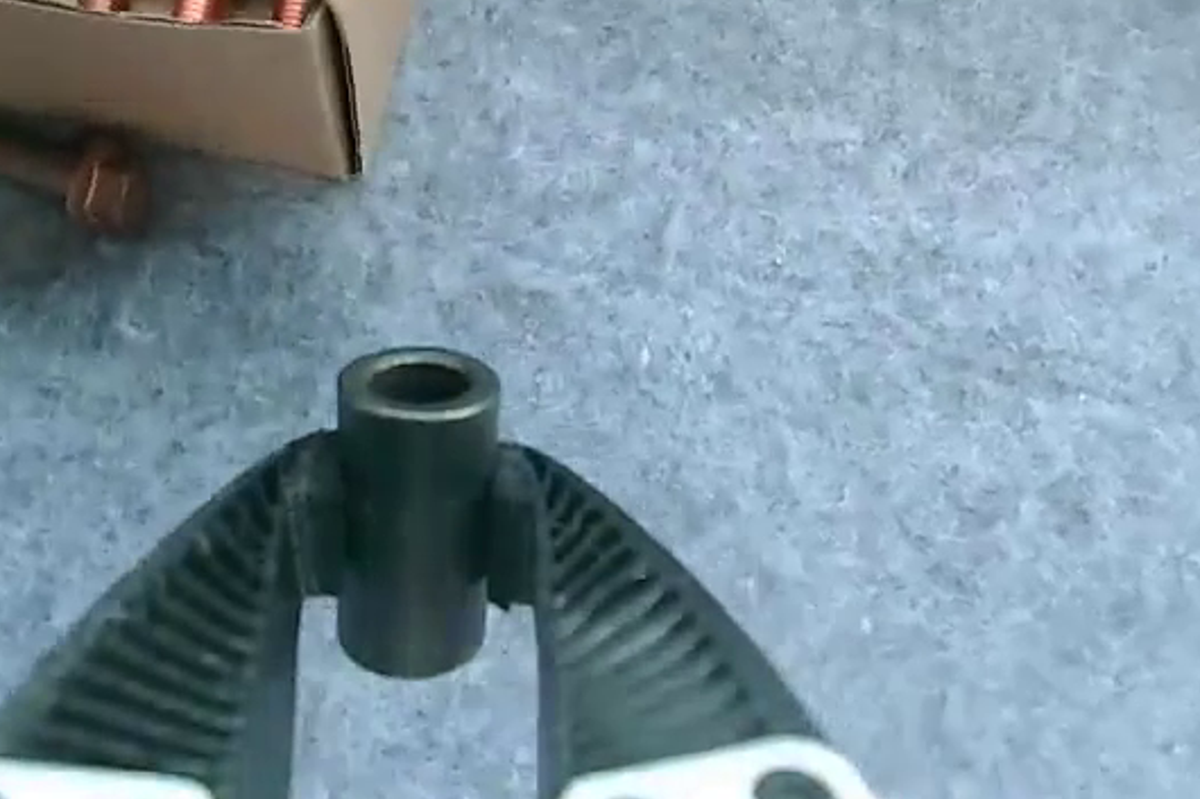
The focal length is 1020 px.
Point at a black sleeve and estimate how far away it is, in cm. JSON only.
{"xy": [410, 521], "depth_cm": 11.5}
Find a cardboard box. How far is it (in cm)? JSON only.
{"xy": [89, 82], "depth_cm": 17.0}
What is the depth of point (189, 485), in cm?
18.2
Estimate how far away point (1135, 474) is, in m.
0.19
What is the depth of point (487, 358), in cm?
19.2
